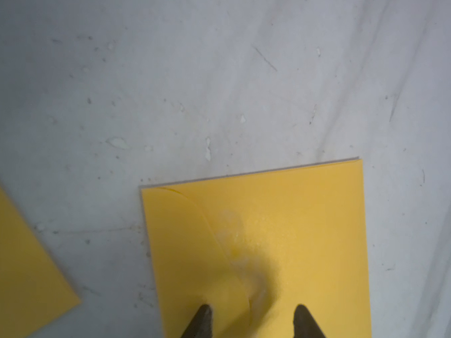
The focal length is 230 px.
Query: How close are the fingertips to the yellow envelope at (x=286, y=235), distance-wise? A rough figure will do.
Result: Roughly 4 centimeters.
